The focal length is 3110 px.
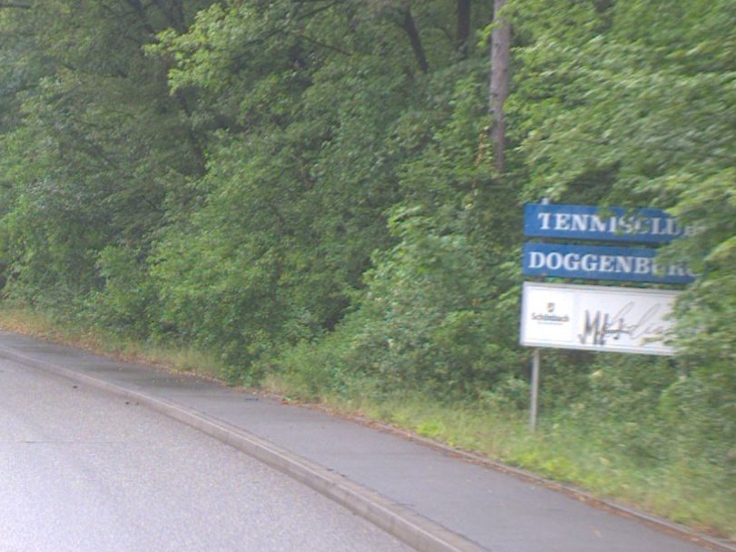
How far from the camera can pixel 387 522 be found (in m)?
19.1

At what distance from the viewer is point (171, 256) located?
150 ft

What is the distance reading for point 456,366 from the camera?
29.7 metres

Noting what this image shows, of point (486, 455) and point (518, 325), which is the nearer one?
point (486, 455)

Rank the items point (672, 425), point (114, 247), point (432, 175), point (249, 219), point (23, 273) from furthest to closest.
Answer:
point (23, 273) → point (114, 247) → point (249, 219) → point (432, 175) → point (672, 425)

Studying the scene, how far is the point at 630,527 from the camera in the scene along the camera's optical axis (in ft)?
58.8

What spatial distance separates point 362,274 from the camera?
35.1 meters

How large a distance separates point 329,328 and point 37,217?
16.2 metres

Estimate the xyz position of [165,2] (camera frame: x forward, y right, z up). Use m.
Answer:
(43.56, -2.84, 3.81)

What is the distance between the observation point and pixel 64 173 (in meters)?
51.8

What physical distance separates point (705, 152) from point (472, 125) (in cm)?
1282

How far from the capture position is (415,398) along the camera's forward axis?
98.3 feet

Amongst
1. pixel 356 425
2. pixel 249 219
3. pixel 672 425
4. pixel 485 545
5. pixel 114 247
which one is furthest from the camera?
pixel 114 247

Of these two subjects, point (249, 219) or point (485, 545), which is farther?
point (249, 219)

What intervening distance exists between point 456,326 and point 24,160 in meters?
28.5

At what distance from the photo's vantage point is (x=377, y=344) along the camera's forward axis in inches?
1252

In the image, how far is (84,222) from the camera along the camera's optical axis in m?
49.7

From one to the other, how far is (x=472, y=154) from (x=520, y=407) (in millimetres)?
5137

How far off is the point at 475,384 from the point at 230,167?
15247 millimetres

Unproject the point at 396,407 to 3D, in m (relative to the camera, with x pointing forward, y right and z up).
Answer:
(29.29, 0.26, -1.23)

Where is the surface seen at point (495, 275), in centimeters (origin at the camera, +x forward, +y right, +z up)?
(2957, 121, 1)

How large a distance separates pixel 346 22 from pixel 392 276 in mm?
10070

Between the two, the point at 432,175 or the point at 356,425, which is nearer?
the point at 356,425
